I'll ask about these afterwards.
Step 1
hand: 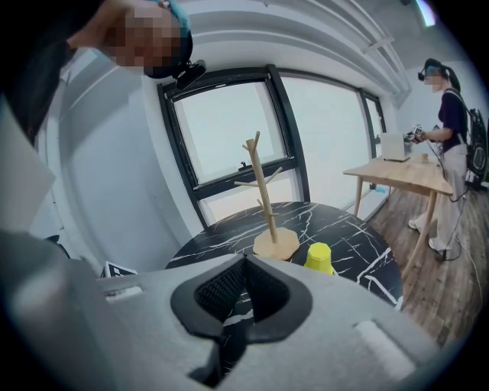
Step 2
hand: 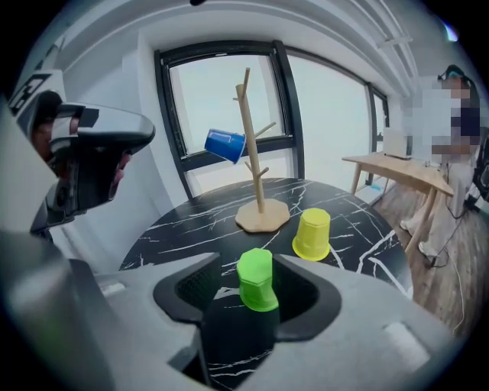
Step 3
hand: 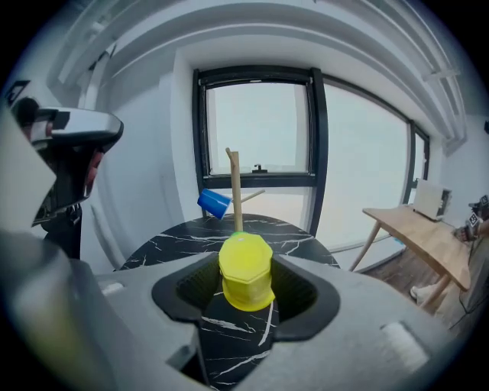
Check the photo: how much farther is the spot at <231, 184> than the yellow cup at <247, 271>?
76.8 cm
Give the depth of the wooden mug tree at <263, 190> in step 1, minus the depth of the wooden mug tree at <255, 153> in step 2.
5.2 cm
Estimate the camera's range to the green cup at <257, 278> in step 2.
10.8 cm
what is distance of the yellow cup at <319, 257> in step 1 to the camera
19.7 cm
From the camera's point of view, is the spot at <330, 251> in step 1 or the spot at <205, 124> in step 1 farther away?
the spot at <205, 124> in step 1
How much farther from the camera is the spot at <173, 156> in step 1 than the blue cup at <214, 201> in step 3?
40.5 cm
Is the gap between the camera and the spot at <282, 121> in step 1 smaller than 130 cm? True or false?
true
